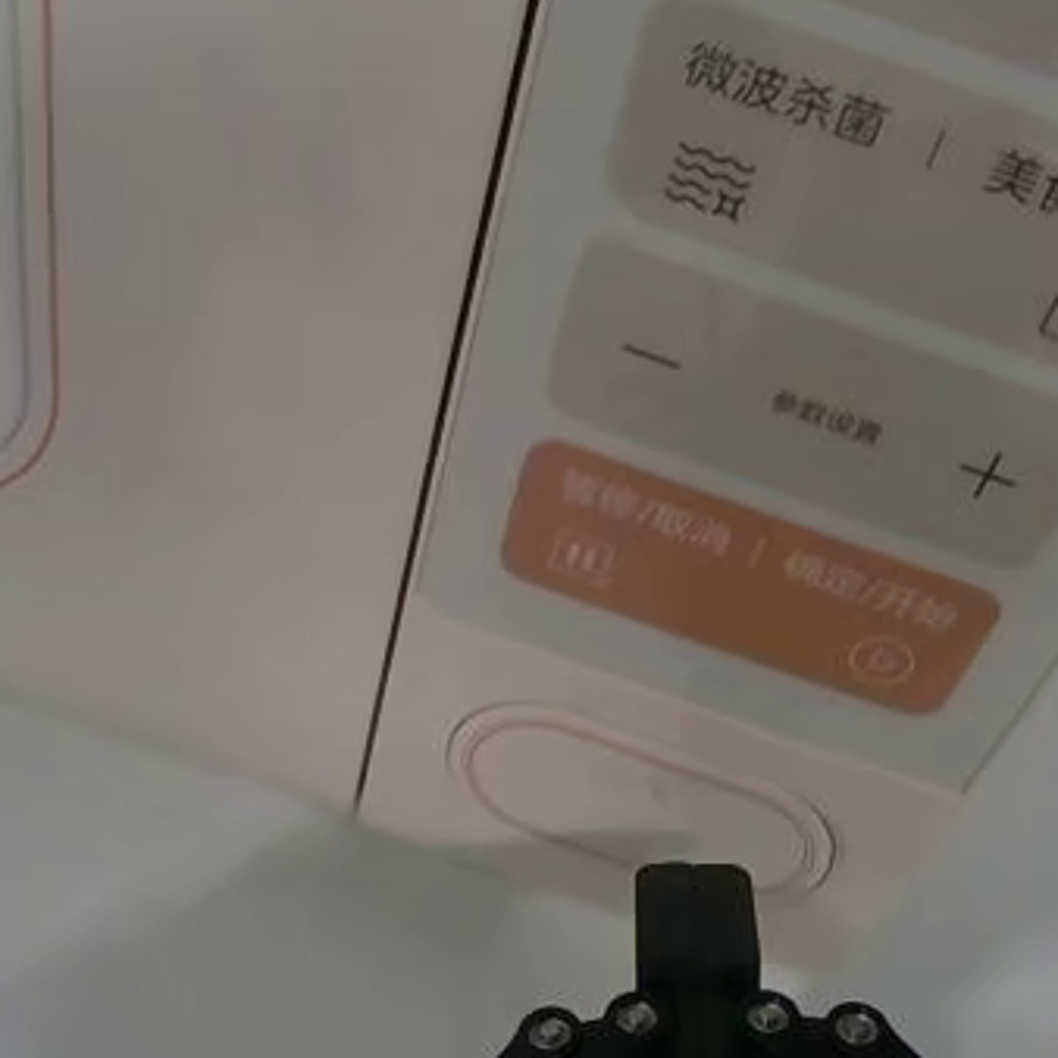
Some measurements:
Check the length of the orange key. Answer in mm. 59 millimetres
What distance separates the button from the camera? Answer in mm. 176 millimetres
